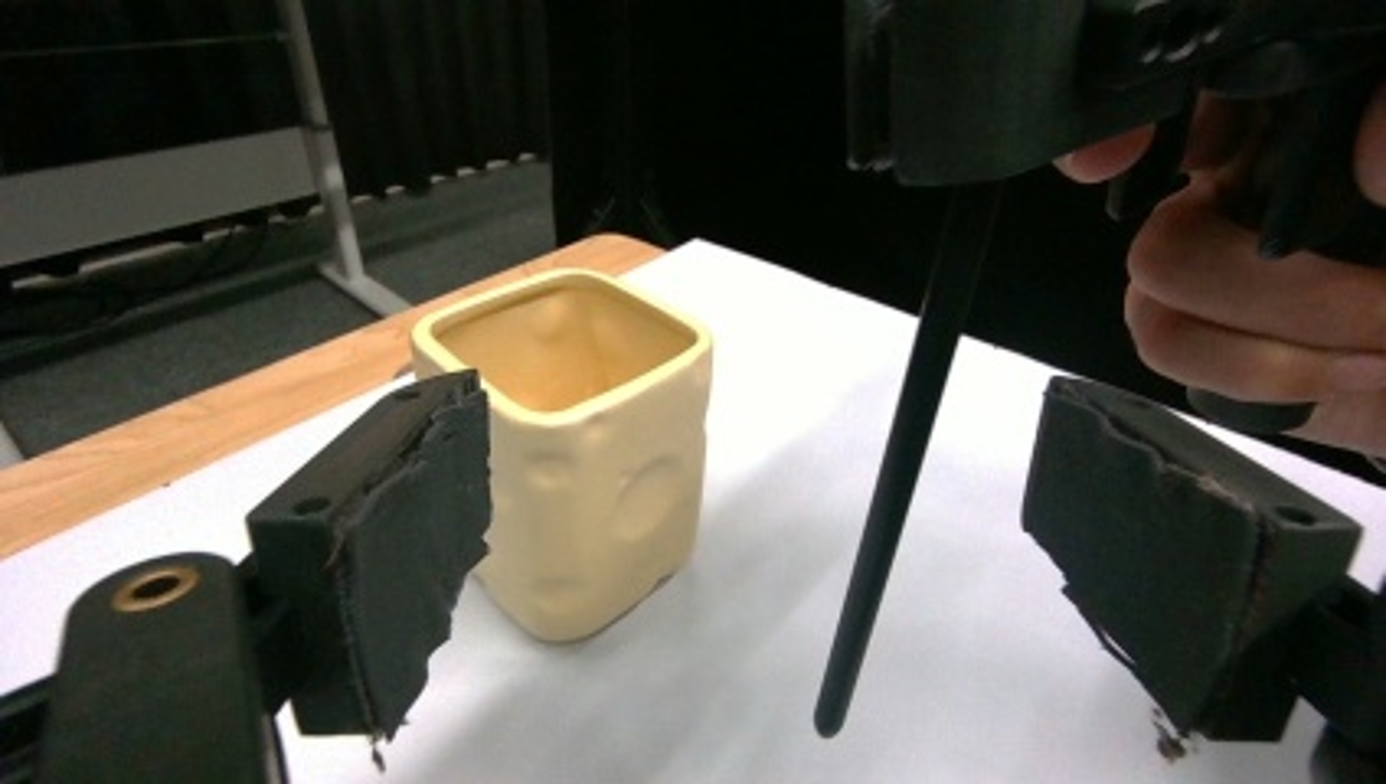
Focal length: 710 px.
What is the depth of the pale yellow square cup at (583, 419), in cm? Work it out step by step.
Real size ≈ 13.0 cm
Edges: (538, 274), (639, 599)
Size in pixels = √((639 − 538)² + (599 − 274)²) = 340 px
Depth = focal length × real size ÷ size in pixels = 710 × 13.0 ÷ 340 = 27.1 cm
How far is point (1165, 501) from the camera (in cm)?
7.7
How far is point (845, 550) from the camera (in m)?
0.315
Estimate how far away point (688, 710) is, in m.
0.249
